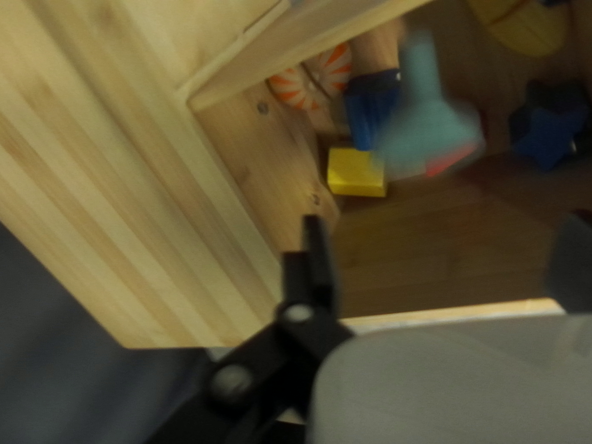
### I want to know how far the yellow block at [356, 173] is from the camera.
317 mm

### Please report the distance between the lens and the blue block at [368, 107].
282 mm

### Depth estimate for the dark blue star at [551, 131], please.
259 mm

